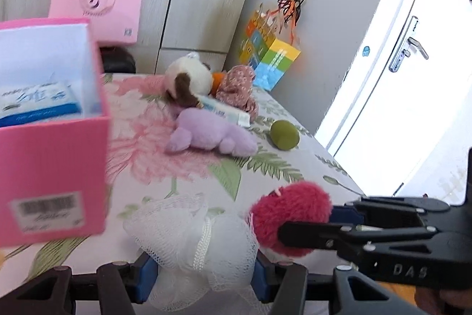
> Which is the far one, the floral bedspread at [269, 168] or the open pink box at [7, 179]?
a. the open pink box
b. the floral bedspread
b. the floral bedspread
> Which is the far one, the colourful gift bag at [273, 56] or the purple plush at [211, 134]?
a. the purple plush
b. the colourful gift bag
b. the colourful gift bag
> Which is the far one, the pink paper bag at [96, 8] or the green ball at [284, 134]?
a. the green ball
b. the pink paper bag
b. the pink paper bag
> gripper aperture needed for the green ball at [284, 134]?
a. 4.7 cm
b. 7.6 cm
a. 4.7 cm
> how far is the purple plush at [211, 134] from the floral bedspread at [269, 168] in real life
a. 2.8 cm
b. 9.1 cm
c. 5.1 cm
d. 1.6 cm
b. 9.1 cm
